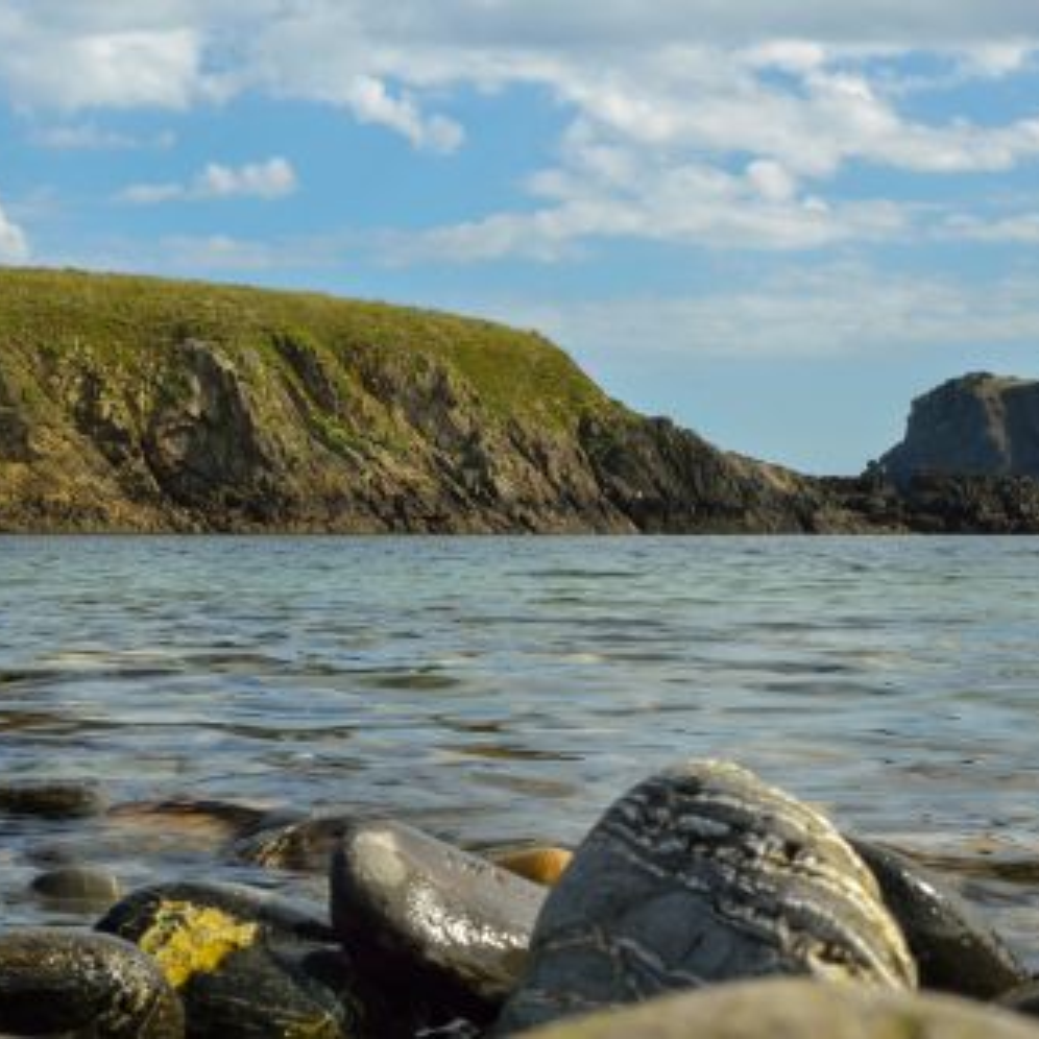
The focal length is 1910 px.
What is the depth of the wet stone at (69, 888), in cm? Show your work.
Opposite edges: (29, 883), (122, 893)
True size ≈ 36.6 cm
Size in the image = sqrt((122 - 29)^2 + (893 - 883)^2) = 94 px
Depth = focal length * true size / size in the image = 1910 * 36.6 / 94 = 743.7 cm
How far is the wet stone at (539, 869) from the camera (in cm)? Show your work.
Opposite edges: (497, 858), (559, 879)
True size ≈ 25.9 cm
Size in the image = sqrt((559 - 497)^2 + (879 - 858)^2) = 65 px
Depth = focal length * true size / size in the image = 1910 * 25.9 / 65 = 761.1 cm
